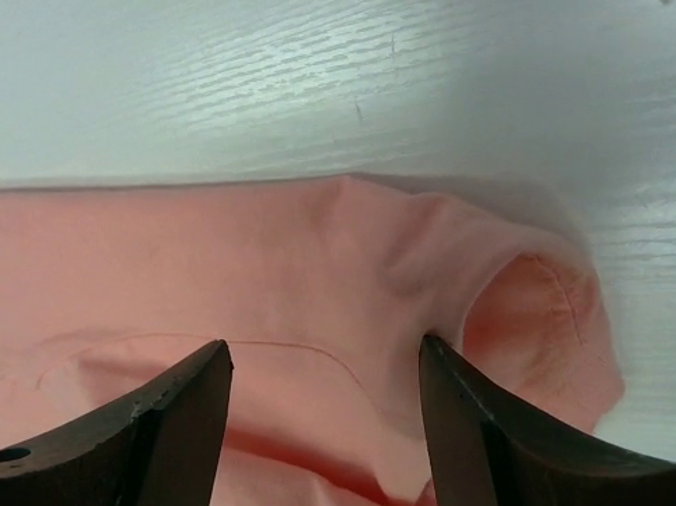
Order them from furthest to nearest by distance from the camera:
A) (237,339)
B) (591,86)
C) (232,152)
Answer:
1. (237,339)
2. (232,152)
3. (591,86)

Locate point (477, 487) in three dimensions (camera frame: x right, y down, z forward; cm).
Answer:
(2.2, 3.7, 8.5)

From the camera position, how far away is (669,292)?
0.155 metres

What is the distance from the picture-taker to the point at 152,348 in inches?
9.23

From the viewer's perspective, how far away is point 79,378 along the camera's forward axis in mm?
258

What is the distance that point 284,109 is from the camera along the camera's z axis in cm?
17.4

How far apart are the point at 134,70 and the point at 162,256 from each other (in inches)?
2.70

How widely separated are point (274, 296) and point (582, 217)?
10.5cm

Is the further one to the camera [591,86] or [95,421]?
[591,86]

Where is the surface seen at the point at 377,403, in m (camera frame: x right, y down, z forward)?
(0.014, 0.055, 0.198)

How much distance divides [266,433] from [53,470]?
16.9 cm

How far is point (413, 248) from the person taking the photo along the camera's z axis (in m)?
0.170

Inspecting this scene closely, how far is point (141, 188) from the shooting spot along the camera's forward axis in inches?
8.13

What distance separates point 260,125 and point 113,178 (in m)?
0.069

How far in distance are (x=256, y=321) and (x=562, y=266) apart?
0.359 ft

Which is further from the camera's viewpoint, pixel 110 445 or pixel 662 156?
pixel 662 156

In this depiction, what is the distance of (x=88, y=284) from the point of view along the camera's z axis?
0.238 m

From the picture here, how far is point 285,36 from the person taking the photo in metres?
0.165

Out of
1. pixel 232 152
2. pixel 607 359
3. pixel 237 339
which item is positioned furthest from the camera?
pixel 237 339

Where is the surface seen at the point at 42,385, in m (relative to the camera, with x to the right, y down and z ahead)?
(-0.153, 0.069, 0.281)

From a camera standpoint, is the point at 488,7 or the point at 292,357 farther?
the point at 292,357

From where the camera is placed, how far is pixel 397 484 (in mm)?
209

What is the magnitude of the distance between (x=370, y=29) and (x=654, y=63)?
0.073m
